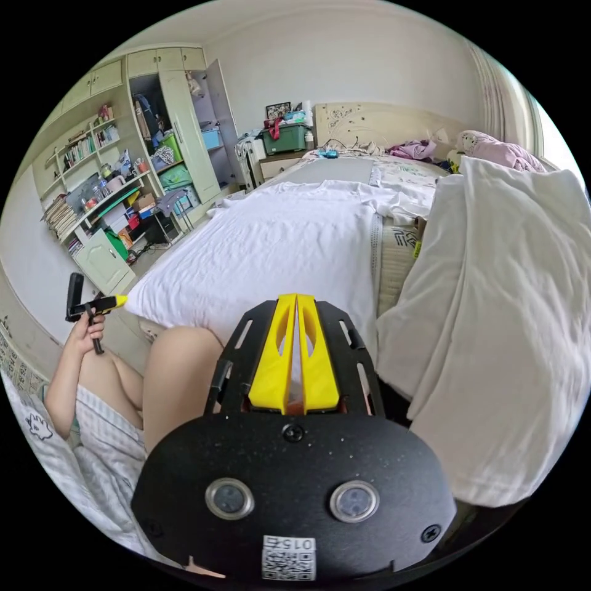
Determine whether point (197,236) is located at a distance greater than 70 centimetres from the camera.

no

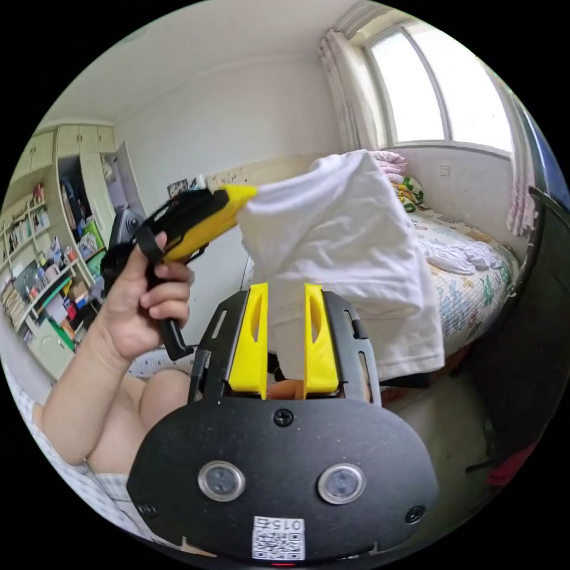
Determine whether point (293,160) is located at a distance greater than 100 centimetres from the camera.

yes

